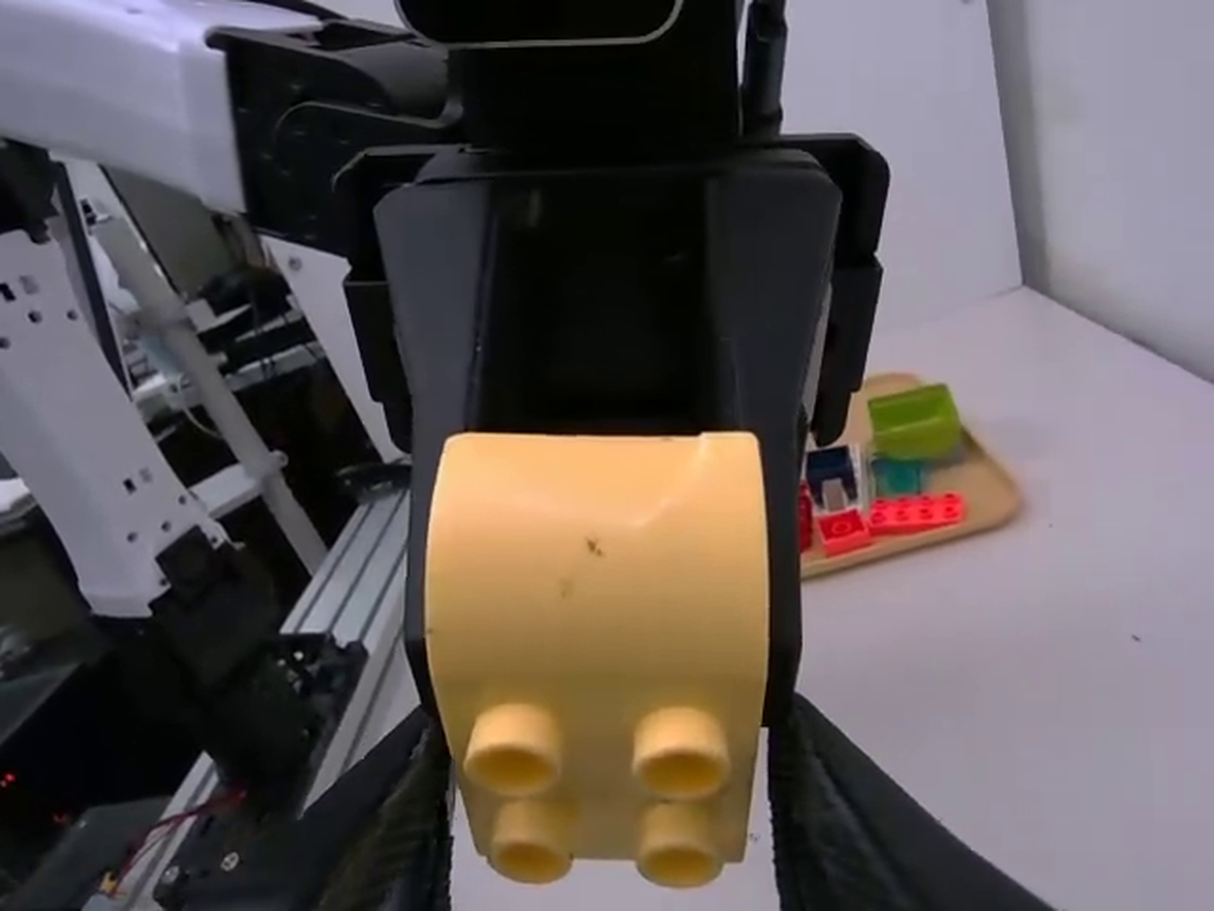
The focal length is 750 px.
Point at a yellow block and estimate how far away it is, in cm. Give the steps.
Position in the image: (596, 564)
Endpoints: (429, 659), (765, 659)
Size in the image = 765 - 429 = 336 px
Physical size ≈ 3.1 cm
Depth = focal length * physical size / size in the image = 750 * 3.1 / 336 = 6.9 cm
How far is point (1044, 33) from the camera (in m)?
0.681
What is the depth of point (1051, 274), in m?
0.791
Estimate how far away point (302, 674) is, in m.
0.566
